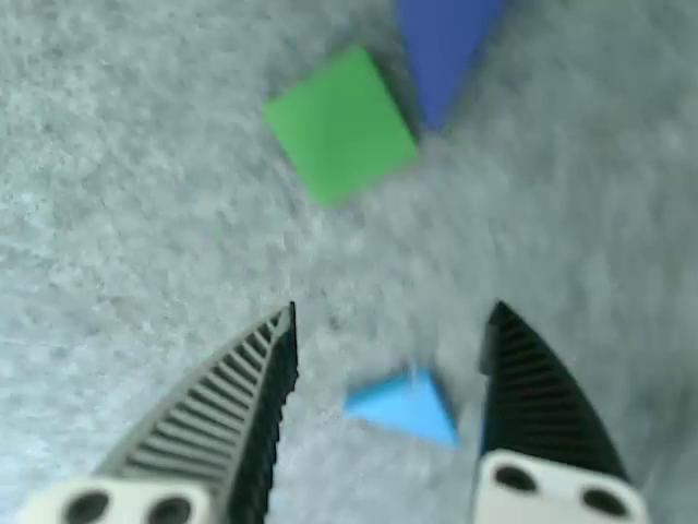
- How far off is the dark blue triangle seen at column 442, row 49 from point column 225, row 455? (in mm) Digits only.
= 117
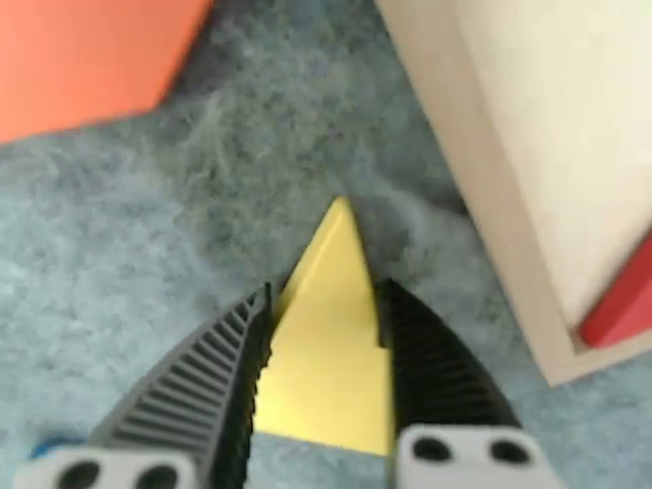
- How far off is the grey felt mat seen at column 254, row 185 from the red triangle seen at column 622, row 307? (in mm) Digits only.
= 89
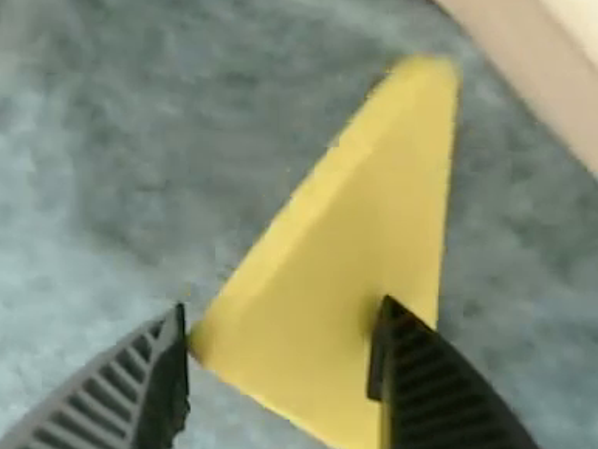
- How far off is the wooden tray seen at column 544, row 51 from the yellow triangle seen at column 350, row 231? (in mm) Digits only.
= 40
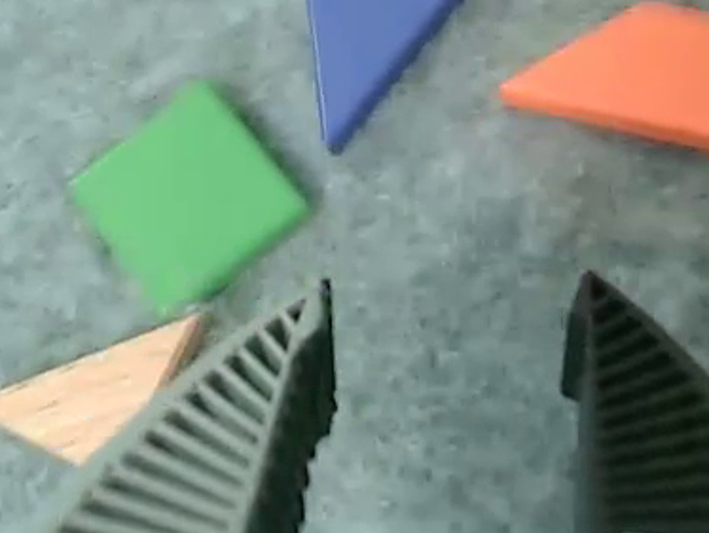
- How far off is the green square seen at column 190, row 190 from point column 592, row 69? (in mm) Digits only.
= 75
